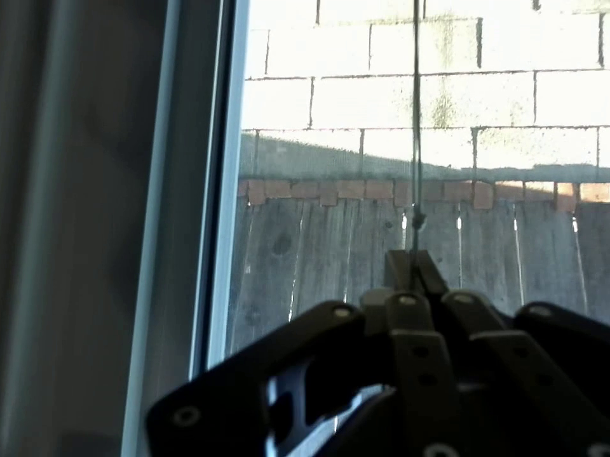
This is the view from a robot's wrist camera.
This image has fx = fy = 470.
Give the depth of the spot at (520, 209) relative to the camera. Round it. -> 1.4 m.
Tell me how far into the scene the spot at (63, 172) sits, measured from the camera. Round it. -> 0.2 m.
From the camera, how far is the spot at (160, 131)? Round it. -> 0.2 m.
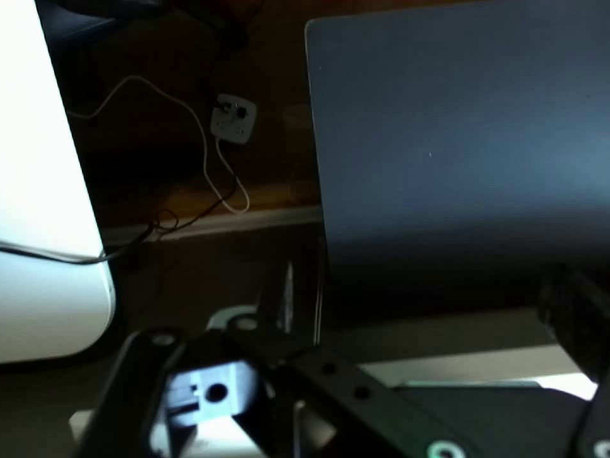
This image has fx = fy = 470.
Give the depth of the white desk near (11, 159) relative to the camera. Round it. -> 0.5 m.
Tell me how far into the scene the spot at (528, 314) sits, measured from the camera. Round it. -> 0.6 m.
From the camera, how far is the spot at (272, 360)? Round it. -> 0.1 m.
